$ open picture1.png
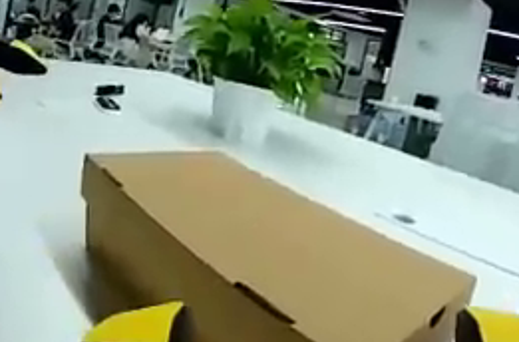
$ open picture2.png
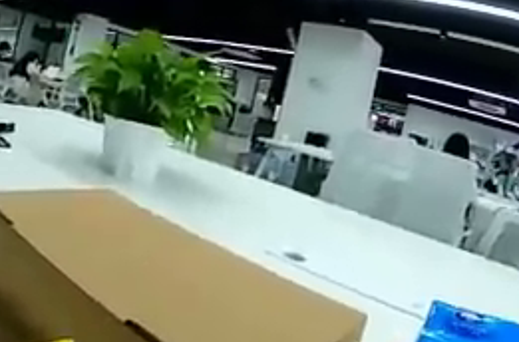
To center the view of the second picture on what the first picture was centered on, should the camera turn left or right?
left
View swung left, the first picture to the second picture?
no
